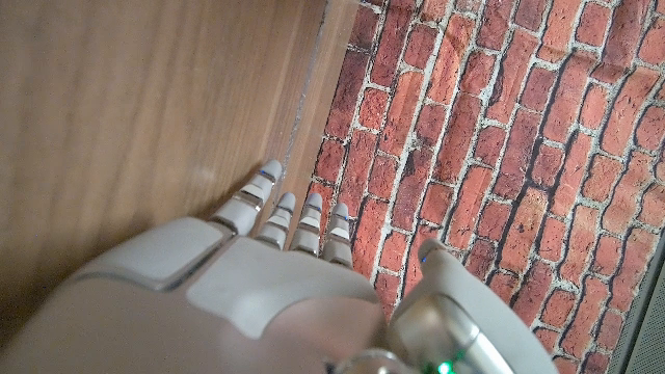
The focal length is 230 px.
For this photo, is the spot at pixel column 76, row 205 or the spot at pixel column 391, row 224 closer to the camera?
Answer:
The spot at pixel column 76, row 205
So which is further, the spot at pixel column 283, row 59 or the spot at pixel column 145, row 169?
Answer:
The spot at pixel column 283, row 59
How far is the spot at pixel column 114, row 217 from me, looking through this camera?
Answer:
7.7 cm
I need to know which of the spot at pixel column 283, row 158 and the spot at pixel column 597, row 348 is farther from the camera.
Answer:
The spot at pixel column 597, row 348
